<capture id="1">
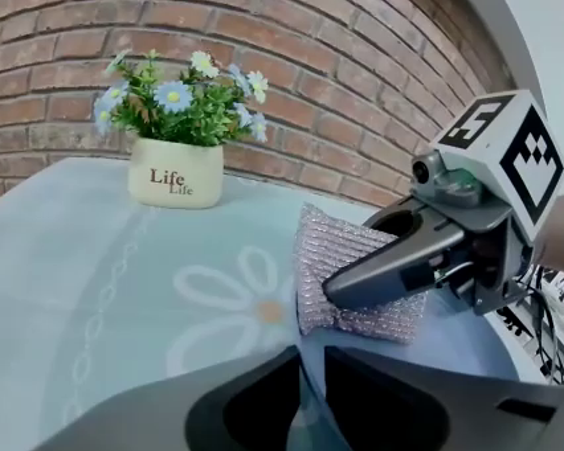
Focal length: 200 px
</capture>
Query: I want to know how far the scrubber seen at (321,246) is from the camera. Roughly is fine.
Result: 13 centimetres.
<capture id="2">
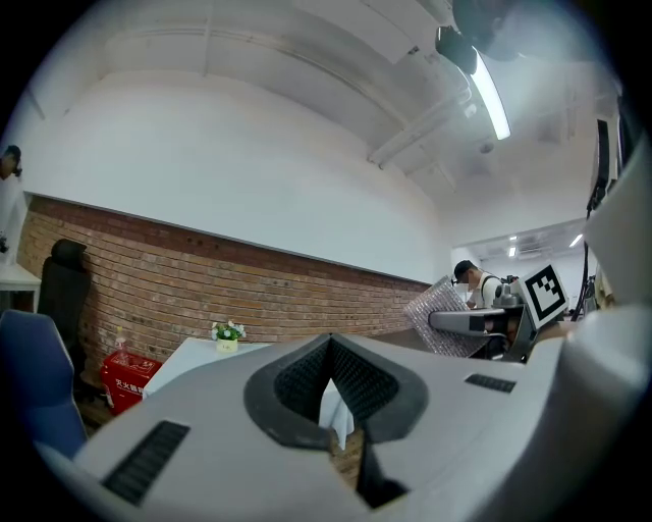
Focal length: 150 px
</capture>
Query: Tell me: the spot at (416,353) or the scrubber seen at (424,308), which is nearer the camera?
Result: The spot at (416,353).
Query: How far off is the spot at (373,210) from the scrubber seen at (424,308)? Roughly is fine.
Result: 150 centimetres.
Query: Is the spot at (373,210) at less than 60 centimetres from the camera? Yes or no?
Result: No.
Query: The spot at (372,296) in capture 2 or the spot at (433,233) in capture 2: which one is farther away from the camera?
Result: The spot at (433,233) in capture 2.
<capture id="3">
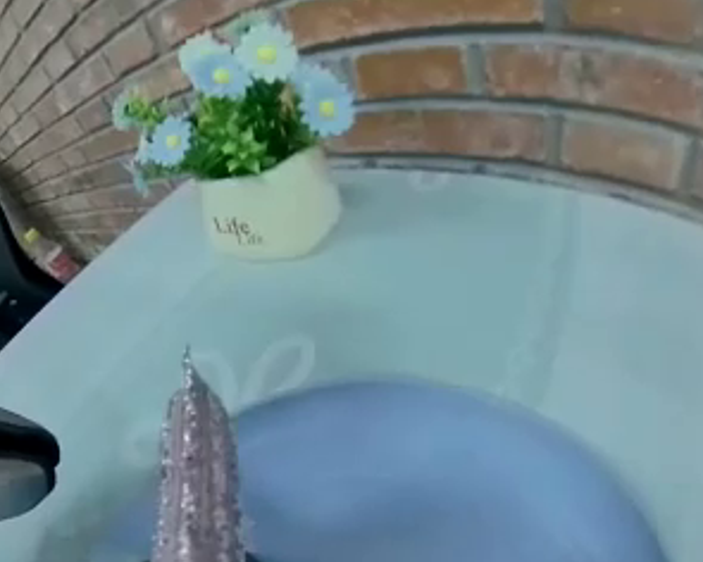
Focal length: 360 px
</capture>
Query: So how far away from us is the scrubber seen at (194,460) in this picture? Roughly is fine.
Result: 7 centimetres.
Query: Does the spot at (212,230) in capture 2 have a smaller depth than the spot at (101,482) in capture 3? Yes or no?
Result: No.
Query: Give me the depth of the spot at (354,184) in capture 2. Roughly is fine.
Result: 145 centimetres.
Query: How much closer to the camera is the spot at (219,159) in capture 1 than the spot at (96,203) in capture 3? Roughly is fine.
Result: 49 centimetres.
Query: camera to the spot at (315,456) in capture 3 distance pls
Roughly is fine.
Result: 16 centimetres.
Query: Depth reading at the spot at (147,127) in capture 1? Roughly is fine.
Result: 20 centimetres.
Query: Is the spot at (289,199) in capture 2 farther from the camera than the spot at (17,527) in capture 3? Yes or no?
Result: Yes.
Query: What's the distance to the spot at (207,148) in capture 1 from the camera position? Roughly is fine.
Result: 22 centimetres.
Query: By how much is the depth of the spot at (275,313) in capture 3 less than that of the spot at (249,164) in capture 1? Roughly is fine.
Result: 15 centimetres.
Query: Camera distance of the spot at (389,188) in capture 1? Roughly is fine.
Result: 53 centimetres.
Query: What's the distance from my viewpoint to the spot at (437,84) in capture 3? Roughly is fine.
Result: 35 centimetres.
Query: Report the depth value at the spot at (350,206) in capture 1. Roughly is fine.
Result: 48 centimetres.
